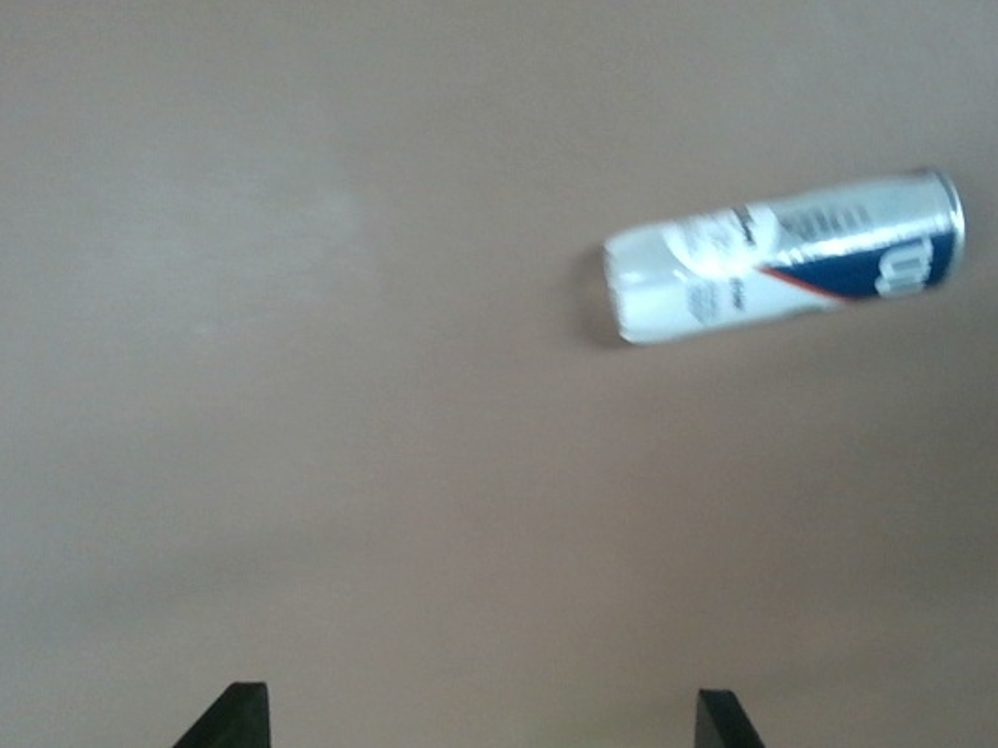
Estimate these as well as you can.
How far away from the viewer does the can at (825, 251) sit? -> 44.1cm.
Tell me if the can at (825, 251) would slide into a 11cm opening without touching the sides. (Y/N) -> Y.
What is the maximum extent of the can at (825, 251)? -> 21.4cm.
